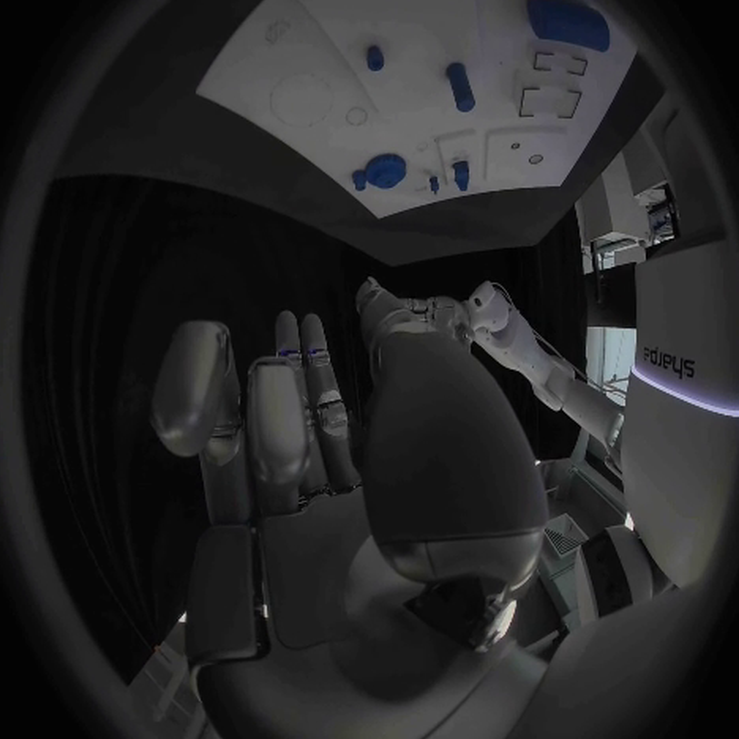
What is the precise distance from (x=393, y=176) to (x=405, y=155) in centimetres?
3.0

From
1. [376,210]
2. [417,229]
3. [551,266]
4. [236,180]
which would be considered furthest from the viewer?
[551,266]

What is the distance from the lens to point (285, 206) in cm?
31.8

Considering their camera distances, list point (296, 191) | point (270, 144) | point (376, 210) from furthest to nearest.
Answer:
point (376, 210), point (296, 191), point (270, 144)

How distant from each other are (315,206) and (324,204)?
0.058 ft

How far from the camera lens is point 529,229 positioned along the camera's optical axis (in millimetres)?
465

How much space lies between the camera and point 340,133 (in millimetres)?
188

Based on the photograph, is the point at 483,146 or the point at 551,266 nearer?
the point at 483,146

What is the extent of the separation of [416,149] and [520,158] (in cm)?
15.9

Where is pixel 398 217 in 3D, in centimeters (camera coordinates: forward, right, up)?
(43.2, 6.7, 27.6)

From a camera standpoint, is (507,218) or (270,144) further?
(507,218)

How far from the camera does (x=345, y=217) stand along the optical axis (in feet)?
1.33

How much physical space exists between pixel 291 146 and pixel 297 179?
6.9cm

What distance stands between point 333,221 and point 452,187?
0.819 feet

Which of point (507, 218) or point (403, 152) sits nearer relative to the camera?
point (403, 152)

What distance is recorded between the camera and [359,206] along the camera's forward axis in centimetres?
36.9

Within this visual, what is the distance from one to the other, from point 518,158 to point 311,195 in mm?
332

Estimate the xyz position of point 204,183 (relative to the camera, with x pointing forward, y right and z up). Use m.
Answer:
(0.196, -0.228, 0.205)

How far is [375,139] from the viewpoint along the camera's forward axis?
0.20 meters

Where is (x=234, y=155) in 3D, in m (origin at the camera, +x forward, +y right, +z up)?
(0.175, -0.163, 0.207)

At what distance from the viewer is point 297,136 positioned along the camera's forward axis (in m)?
0.18

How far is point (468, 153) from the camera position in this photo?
220 mm

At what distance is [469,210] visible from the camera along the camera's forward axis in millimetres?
398
